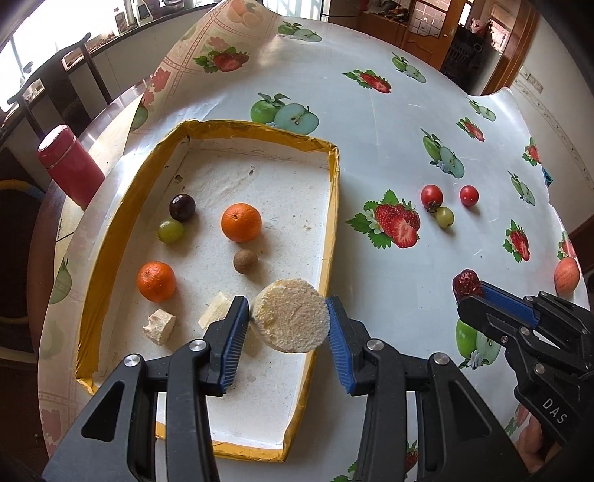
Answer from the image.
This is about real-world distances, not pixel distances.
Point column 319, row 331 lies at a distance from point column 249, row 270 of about 4.0 inches.
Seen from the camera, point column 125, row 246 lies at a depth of 7.1 inches.
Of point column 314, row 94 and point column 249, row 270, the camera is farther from point column 314, row 94.
